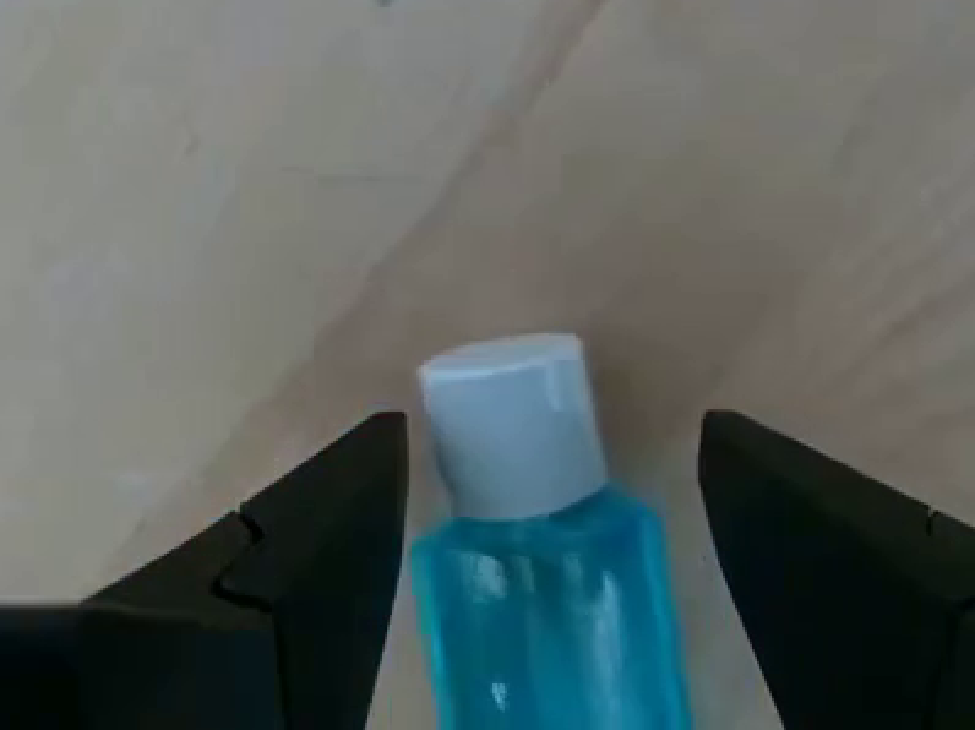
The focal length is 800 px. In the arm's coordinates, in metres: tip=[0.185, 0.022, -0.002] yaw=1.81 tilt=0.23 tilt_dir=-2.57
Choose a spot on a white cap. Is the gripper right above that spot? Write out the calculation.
White cap: pixel (508, 420)
Where the gripper would land: (549, 437)
Gap right in the picture ≈ -0.005 m
Gap up in the picture ≈ 0.003 m
Picture right, in the arm's axes = (cos(yaw), sin(yaw)) = (cos(1.81), sin(1.81)) = (-0.237, 0.972)
Picture up, in the arm's axes = (-sin(yaw), cos(yaw)) = (-0.972, -0.237)
Move = gap right × picture right + gap up × picture up = -0.005 × (-0.237, 0.972) + 0.003 × (-0.972, -0.237) = (-0.002, -0.006) m
Target = tip + move = (0.185, 0.022) + (-0.002, -0.006) = (0.183, 0.016) m
Distance to move = √((-0.002)² + (-0.006)²) = 0.006 m
Lined up (within 0.02 m)? 0.006 < 0.02, so yes
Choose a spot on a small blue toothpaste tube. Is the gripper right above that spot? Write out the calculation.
Small blue toothpaste tube: pixel (540, 584)
Where the gripper would land: (549, 437)
Gap right in the picture ≈ -0.001 m
Gap up in the picture ≈ -0.019 m
Picture right, in the arm's axes = (cos(yaw), sin(yaw)) = (cos(1.81), sin(1.81)) = (-0.237, 0.972)
Picture up, in the arm's axes = (-sin(yaw), cos(yaw)) = (-0.972, -0.237)
Move = gap right × picture right + gap up × picture up = -0.001 × (-0.237, 0.972) + (-0.019) × (-0.972, -0.237) = (0.019, 0.004) m
Target = tip + move = (0.185, 0.022) + (0.019, 0.004) = (0.204, 0.026) m
Distance to move = √(0.019² + 0.004²) = 0.019 m
Lined up (within 0.02 m)? 0.019 < 0.02, so yes
